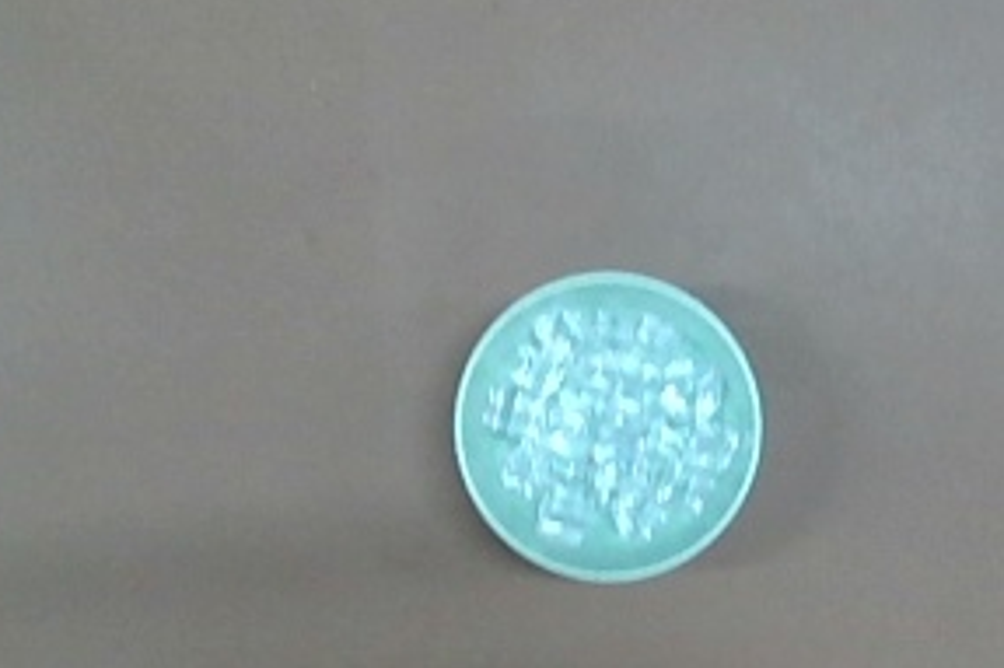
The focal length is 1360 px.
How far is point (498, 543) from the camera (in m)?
0.65
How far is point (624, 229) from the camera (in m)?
0.64
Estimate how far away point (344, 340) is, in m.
0.64
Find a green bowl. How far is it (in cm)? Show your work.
Pixel: (610, 393)
Edge pixels: (608, 274), (608, 582)
Apparent size = 582 − 274 = 308 px
True size ≈ 13.8 cm
Depth = focal length × true size / apparent size = 1360 × 13.8 / 308 = 60.9 cm
